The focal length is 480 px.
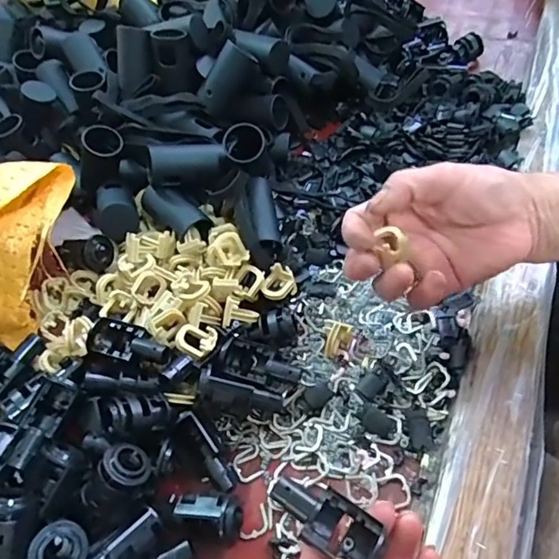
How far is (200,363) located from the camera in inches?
12.36

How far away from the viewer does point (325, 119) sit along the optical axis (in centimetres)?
50.1

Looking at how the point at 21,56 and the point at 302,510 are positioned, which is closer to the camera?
the point at 302,510

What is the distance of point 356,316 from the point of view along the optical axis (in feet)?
1.16

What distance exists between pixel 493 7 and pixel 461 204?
18.09 inches

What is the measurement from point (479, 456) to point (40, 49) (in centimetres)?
54.4

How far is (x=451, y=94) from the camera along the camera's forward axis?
1.530 ft

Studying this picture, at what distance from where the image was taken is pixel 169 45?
413mm

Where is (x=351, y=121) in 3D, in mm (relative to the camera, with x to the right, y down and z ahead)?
(72, -159, 482)

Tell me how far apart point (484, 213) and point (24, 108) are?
16.61 inches

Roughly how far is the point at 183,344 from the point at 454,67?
403 mm

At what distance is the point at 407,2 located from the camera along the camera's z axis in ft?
1.80

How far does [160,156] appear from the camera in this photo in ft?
1.23

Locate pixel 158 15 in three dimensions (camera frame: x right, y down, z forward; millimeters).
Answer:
(-137, -298, 543)

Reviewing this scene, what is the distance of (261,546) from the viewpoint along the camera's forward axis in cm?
27.6

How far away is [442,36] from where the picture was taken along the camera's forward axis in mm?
546

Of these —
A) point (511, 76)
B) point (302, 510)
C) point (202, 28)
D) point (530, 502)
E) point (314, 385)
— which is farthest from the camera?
point (511, 76)

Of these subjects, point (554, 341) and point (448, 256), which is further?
point (554, 341)

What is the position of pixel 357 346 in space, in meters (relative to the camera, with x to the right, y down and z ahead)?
(0.056, 0.047, 0.342)

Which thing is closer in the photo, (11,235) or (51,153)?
(11,235)

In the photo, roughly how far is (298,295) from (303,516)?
17.5 cm

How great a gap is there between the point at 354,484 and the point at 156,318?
16.5 cm

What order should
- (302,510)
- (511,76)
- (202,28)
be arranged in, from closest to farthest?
(302,510), (202,28), (511,76)
